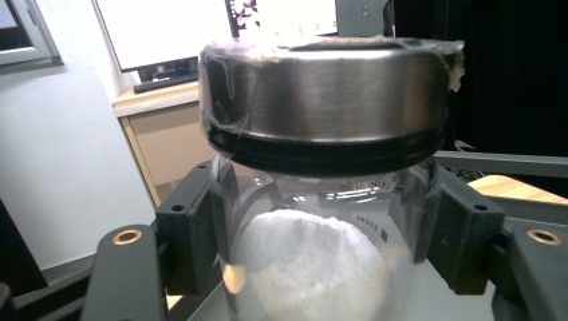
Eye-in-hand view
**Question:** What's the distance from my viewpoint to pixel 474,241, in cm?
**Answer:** 7

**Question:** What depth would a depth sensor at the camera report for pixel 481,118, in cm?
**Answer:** 136

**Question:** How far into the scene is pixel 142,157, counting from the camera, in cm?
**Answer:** 117

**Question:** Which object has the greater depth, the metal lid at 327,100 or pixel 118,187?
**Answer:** pixel 118,187

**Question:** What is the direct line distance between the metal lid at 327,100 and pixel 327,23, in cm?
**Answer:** 161

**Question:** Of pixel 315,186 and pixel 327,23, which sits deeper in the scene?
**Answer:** pixel 327,23

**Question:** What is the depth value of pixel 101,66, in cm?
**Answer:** 105

